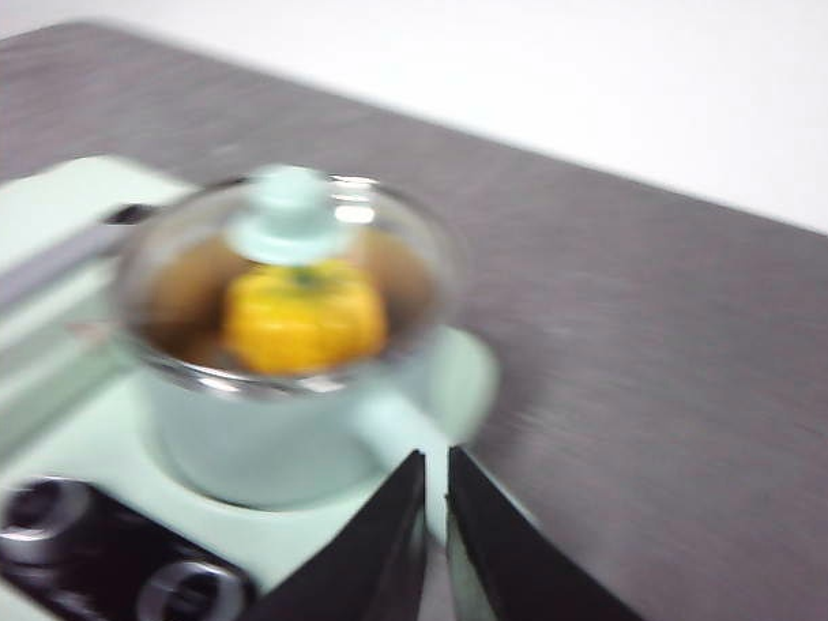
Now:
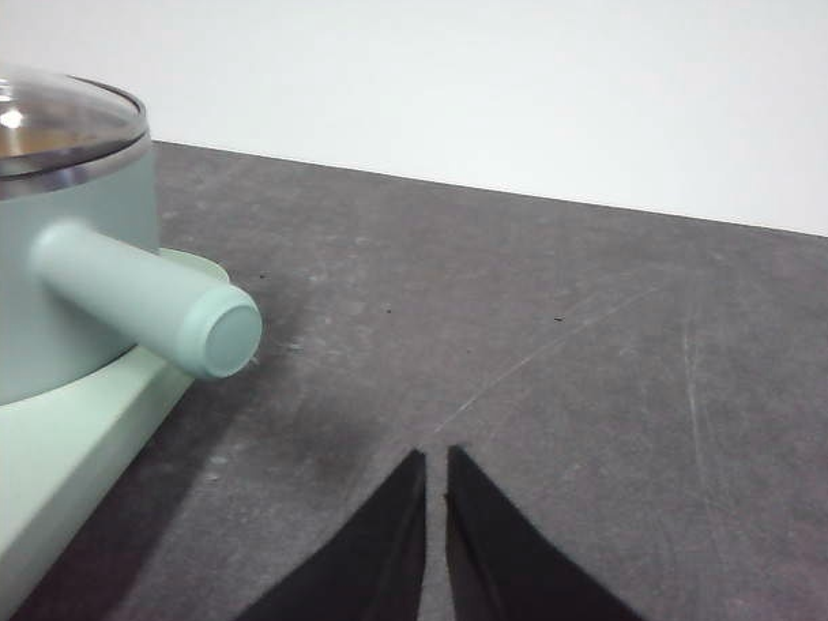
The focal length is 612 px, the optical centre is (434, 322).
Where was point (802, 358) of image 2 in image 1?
out of view
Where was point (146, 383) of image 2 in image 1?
hidden
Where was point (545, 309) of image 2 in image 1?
[806, 420]
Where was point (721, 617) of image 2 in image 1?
out of view
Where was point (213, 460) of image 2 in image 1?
hidden
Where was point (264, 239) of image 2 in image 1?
[519, 269]
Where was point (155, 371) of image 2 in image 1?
hidden
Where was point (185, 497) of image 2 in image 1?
[429, 580]
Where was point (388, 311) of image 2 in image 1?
[630, 390]
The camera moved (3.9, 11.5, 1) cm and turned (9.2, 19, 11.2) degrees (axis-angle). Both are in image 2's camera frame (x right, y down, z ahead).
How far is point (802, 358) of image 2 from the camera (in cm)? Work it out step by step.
Same point in image 1: out of view, so can't triangulate
Estimated depth: about 45.3 cm
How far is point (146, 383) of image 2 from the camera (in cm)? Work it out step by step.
Same point in image 1: hidden, so can't triangulate
Estimated depth: about 25.6 cm
